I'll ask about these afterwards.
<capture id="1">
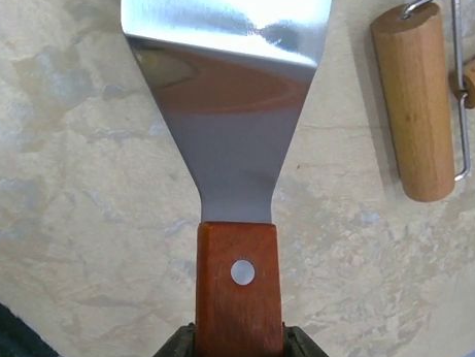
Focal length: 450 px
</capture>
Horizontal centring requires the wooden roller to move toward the left.
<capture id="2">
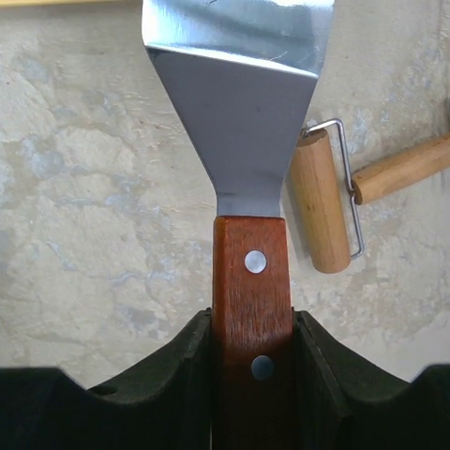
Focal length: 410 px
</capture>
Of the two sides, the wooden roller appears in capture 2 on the right.
